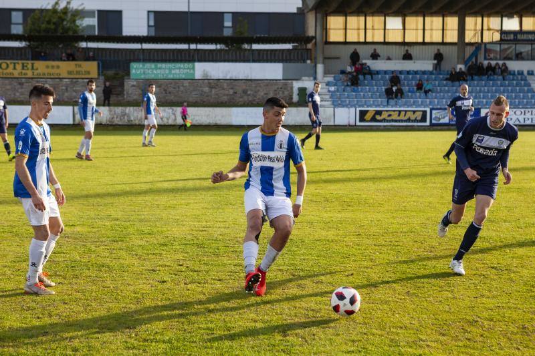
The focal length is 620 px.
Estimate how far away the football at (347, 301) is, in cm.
561.7
